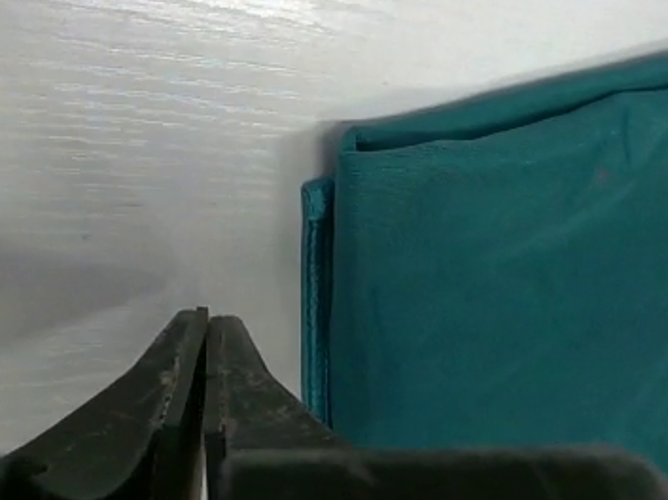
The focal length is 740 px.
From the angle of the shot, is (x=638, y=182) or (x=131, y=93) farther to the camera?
(x=638, y=182)

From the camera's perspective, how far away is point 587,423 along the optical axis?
272mm

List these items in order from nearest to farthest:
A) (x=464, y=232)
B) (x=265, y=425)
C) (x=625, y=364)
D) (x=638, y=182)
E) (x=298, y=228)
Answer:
(x=265, y=425) < (x=298, y=228) < (x=464, y=232) < (x=638, y=182) < (x=625, y=364)

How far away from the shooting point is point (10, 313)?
143 mm

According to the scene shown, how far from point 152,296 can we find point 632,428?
0.205 m

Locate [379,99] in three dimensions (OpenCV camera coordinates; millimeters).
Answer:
(10, -35, 175)

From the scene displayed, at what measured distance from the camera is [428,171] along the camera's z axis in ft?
0.620

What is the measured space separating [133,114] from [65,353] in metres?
0.053

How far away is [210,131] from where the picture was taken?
0.154 m

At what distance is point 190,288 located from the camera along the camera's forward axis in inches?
6.49

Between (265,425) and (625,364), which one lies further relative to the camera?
(625,364)

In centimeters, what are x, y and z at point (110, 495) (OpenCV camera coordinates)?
(-2.0, 2.2, 6.6)

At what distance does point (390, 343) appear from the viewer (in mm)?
205

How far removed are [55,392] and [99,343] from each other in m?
0.014

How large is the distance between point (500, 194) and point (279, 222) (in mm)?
67

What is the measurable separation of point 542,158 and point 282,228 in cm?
7.9

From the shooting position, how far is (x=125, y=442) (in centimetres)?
8.2

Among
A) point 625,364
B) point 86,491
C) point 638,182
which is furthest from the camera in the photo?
point 625,364

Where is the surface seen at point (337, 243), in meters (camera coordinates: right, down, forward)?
(0.000, -0.002, 0.181)

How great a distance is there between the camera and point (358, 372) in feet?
0.662

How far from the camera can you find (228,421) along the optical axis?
8.5cm

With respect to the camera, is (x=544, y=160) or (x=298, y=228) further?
(x=544, y=160)
